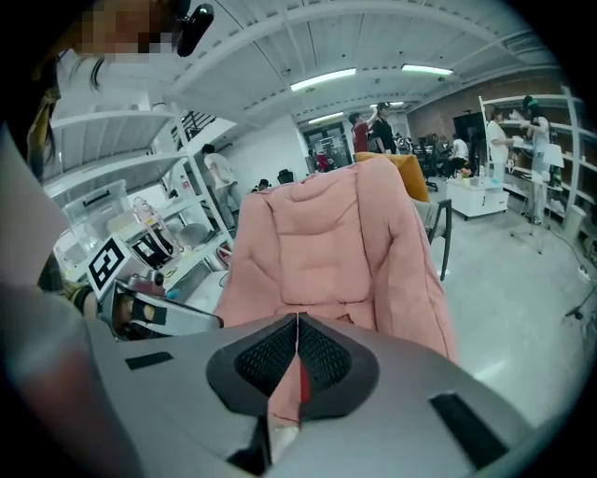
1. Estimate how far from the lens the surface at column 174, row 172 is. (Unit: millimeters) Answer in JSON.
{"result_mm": 1022}
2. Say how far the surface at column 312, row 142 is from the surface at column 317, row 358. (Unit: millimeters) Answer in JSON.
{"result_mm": 5371}
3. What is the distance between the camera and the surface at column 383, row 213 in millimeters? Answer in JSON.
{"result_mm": 374}
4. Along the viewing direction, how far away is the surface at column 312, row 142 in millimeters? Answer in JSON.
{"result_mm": 4157}
